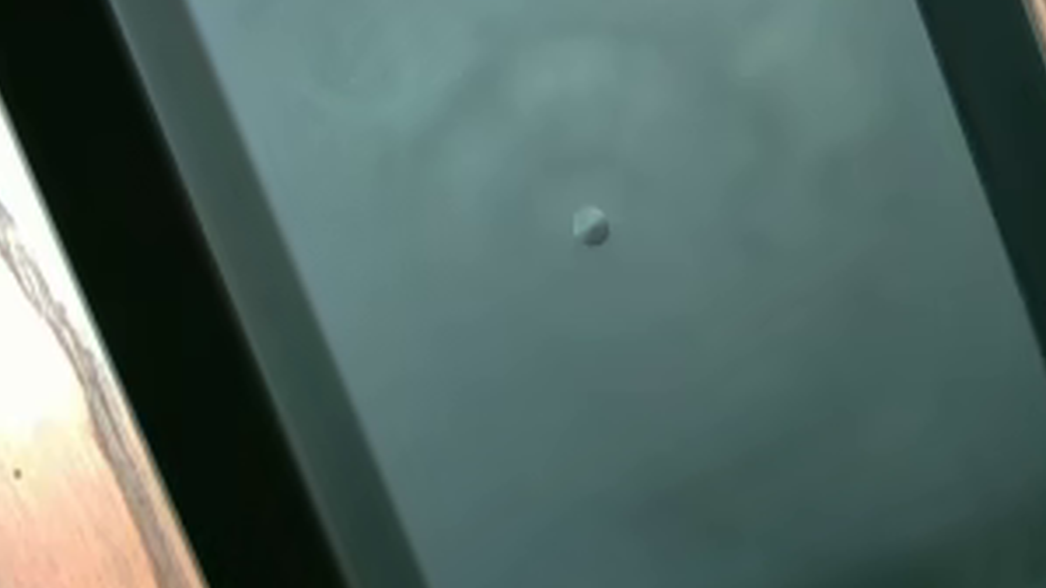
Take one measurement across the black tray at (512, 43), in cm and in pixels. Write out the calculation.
Real size ≈ 19.2 cm
Edges: (126, 386), (1042, 59)
Size in pixels = √((1042 - 126)² + (386 - 59)²) = 973 px
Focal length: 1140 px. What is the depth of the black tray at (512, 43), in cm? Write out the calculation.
Distance = focal length · real size / size in pixels = 1140 · 19.2 / 973 = 22.5 cm
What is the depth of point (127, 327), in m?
0.229
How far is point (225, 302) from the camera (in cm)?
25.8
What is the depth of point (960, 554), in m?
0.258
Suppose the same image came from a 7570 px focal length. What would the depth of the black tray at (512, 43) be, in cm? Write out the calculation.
Distance = focal length · real size / size in pixels = 7570 · 19.2 / 973 = 149.4 cm
